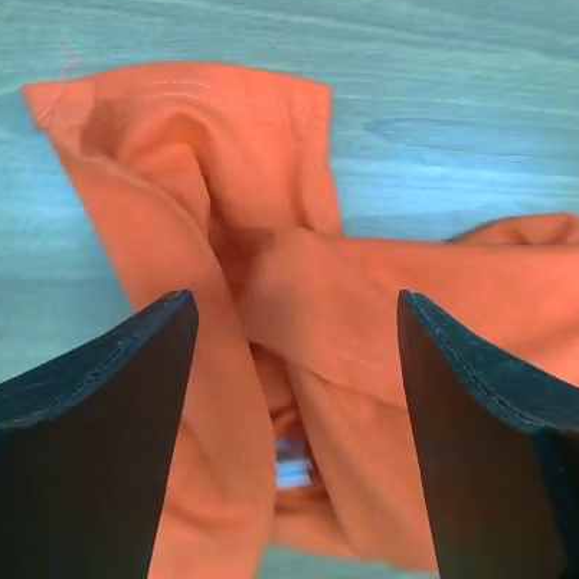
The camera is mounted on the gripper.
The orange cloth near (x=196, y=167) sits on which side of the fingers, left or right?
left
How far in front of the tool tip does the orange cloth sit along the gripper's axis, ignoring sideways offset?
80 mm
